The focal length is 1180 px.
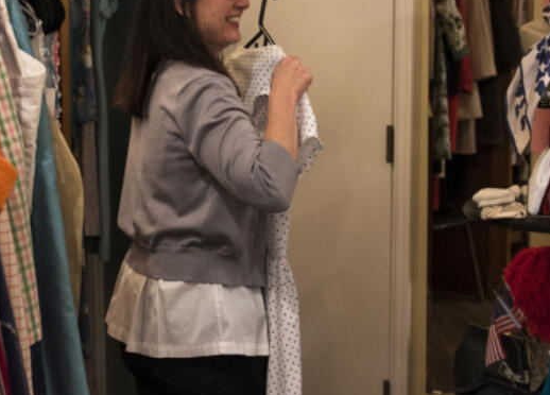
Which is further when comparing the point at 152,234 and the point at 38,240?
the point at 152,234

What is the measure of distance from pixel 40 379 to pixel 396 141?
1.65 m

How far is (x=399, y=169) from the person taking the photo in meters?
3.14

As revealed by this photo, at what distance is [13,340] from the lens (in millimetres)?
1386

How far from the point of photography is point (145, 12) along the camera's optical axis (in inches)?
86.2

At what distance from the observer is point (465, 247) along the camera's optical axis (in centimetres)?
303

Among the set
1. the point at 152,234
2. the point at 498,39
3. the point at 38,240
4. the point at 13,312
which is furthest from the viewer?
the point at 498,39

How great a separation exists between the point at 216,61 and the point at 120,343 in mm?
568

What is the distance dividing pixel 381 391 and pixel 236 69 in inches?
50.6

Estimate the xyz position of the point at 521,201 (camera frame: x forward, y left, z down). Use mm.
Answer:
(2487, -522, 8)

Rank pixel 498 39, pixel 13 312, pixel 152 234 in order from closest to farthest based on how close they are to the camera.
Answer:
pixel 13 312, pixel 152 234, pixel 498 39

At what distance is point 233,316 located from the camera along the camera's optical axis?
2136mm

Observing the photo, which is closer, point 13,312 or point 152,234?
point 13,312

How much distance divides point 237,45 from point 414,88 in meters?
0.57

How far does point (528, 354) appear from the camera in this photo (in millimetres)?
2385

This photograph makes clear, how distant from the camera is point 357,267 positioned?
3269 mm

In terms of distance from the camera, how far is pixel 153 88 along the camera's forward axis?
2162mm

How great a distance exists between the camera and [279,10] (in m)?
3.34

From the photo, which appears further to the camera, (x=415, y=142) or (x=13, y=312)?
(x=415, y=142)

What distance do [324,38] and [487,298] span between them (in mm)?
845

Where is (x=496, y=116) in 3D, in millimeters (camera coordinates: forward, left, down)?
(2958, -554, -203)

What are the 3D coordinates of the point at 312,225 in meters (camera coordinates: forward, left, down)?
(3.34, -0.11, 0.08)

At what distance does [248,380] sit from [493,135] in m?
1.11
